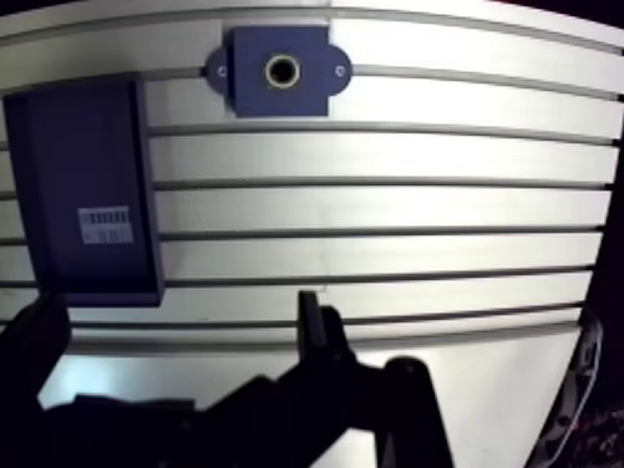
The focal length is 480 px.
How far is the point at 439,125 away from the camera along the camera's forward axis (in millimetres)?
421

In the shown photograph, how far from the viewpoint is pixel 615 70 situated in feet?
1.334

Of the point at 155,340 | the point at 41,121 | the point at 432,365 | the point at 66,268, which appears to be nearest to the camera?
the point at 41,121

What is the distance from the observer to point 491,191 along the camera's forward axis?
44.7 centimetres

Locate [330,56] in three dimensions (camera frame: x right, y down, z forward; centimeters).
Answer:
(1.7, -14.5, 37.1)

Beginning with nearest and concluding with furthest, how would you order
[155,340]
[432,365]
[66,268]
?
[66,268], [155,340], [432,365]

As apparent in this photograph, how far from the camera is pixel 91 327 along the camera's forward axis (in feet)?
1.528

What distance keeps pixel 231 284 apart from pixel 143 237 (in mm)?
97

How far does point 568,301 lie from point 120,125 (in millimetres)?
523

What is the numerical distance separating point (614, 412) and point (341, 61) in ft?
7.863

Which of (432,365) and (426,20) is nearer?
(426,20)

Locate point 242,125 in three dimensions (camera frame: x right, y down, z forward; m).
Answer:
(-0.059, -0.094, 0.402)

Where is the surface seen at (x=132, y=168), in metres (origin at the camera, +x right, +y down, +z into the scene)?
(-0.157, -0.058, 0.397)

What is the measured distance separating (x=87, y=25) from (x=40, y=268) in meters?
0.235

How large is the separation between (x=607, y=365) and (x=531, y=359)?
5.960 ft

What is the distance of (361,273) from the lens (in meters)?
0.468

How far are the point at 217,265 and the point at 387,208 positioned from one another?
0.170 metres

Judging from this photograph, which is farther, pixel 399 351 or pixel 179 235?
pixel 399 351

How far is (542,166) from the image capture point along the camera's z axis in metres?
0.442

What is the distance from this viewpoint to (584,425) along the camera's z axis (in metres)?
1.960

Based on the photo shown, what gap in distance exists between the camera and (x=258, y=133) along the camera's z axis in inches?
15.91

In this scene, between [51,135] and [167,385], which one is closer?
[51,135]

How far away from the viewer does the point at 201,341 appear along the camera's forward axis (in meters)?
0.483
